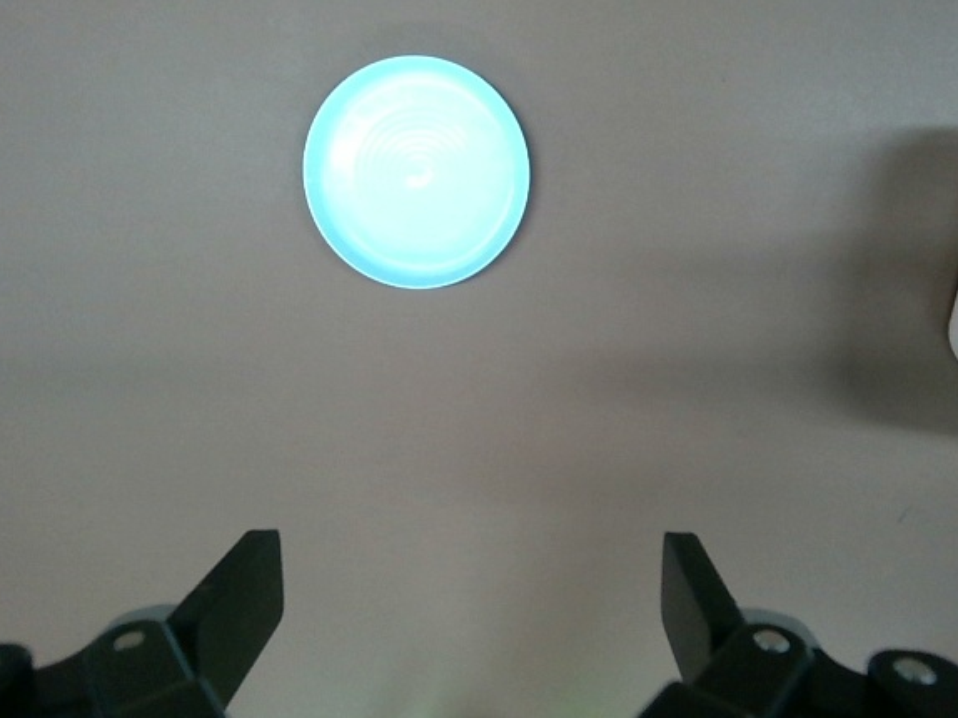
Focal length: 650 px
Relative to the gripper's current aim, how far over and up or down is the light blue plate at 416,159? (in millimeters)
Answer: left 71 mm, up 166 mm
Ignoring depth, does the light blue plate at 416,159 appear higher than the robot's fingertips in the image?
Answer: yes
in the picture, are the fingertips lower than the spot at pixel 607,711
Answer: no
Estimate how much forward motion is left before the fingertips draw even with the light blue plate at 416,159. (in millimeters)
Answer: 391 mm
